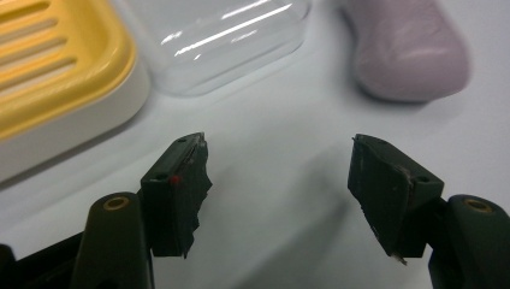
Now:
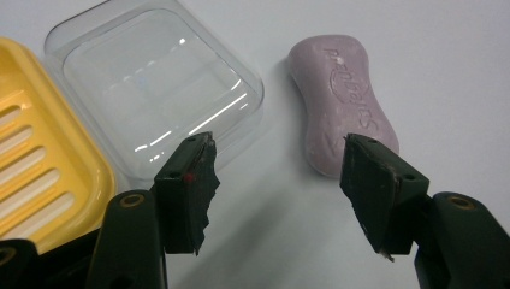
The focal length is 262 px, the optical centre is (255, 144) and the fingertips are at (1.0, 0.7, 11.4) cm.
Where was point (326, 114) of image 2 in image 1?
[384, 19]
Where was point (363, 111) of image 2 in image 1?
[430, 17]
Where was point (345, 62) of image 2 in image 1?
out of view
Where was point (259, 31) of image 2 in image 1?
out of view
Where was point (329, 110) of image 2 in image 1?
[389, 13]
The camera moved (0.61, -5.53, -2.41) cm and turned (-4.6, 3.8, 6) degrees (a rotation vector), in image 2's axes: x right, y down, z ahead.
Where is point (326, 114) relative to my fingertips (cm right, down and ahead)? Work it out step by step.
Match in image 1: (384, 19)
Lens distortion: small
With the camera's turn undone = (384, 19) rotated by (4.6, -3.8, -6) degrees = (353, -16)
Parallax in y = -16 − 114 = -130 px
Pixels from centre = -16 − 144 = -160 px
Depth = (focal length × move down − pixels from centre × move ahead) / parallax = (262 × (-5.53) − (-160) × (-2.41)) / (-130) = (-1448.86 − 385.6) / (-130) = -1834.46 / (-130) = 14.1 cm
Right of the camera = (x − centre x) × depth / focal length = (326 − 255) × 14.1 / 262 = 3.8 cm
Down from the camera = (y − centre y) × depth / focal length = (114 − 144) × 14.1 / 262 = -1.6 cm
From the fingertips = (right, down, depth) − fingertips = (3.8, -1.6, 14.1) − (1.0, 0.7, 11.4) = (2.8, -2.3, 2.7) cm
Would closing now pinch that exact spot? no
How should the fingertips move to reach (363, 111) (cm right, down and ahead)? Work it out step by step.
Match in image 1: (430, 17)
Lens distortion: small
With the camera's turn undone = (430, 17) rotated by (4.6, -3.8, -6) degrees = (398, -21)
Parallax in y = -21 − 111 = -132 px
Pixels from centre = -21 − 144 = -165 px
Depth = (focal length × move down − pixels from centre × move ahead) / parallax = (262 × (-5.53) − (-165) × (-2.41)) / (-132) = (-1448.86 − 397.65) / (-132) = -1846.51 / (-132) = 14.0 cm
Right of the camera = (x − centre x) × depth / focal length = (363 − 255) × 14.0 / 262 = 5.8 cm
Down from the camera = (y − centre y) × depth / focal length = (111 − 144) × 14.0 / 262 = -1.8 cm
From the fingertips = (right, down, depth) − fingertips = (5.8, -1.8, 14.0) − (1.0, 0.7, 11.4) = (4.8, -2.5, 2.6) cm
Would closing now pinch that exact spot? no
